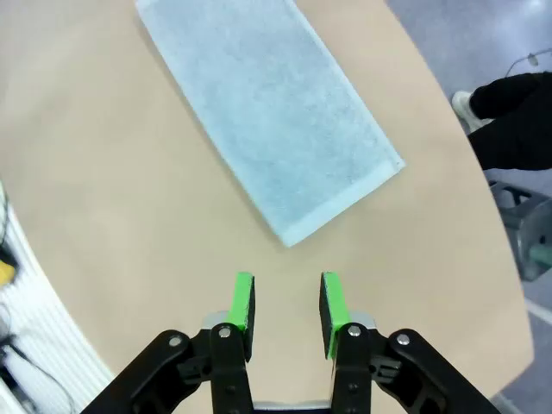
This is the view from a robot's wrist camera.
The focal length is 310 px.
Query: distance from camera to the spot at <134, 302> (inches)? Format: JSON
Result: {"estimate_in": 14.4}
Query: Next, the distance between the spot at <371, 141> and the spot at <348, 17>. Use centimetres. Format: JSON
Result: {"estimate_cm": 15.6}
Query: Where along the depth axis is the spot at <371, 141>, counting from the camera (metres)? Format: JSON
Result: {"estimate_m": 0.337}
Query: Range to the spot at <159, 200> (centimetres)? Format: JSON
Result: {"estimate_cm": 34.9}
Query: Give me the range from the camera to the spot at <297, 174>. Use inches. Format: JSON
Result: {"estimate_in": 13.5}
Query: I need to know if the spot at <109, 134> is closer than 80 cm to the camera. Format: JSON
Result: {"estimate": true}
